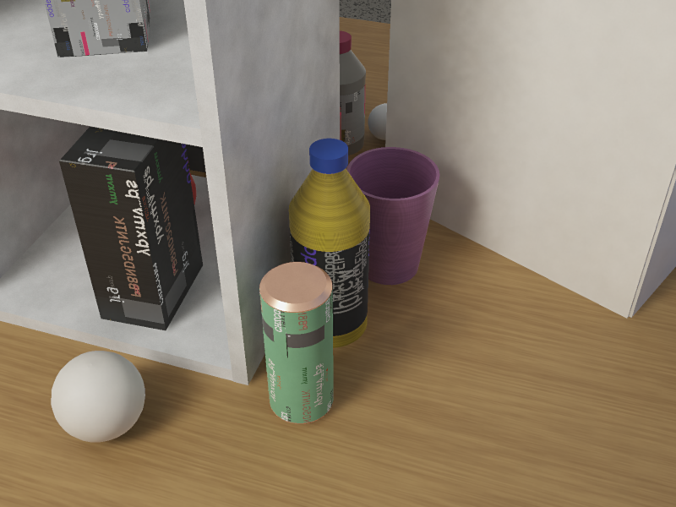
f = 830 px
The distance from the camera to the bottle near 335,235 is 65.1 cm.
The distance from the camera to the can near 298,340 is 60.3 cm.
Depth-wise, of the box near 134,223 and the surface at 664,312, the nearer is the box near 134,223.
Looking through the camera, the cup near 395,215 is about 72.9 cm away.
Out of the surface at 125,251 and the surface at 492,269, closest to the camera is the surface at 125,251.
Going straight from the bottle near 335,235 to the cup near 395,215 covers 9.6 cm.
When the surface at 209,226 and the surface at 504,35 are compared by camera distance, the farther is the surface at 209,226.
